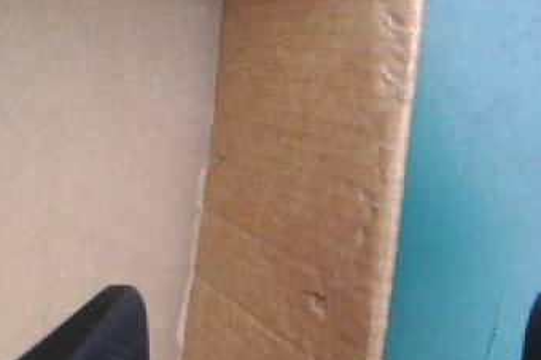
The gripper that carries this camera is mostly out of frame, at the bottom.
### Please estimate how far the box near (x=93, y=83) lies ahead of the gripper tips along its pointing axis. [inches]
6.6

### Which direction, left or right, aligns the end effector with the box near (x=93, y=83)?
left

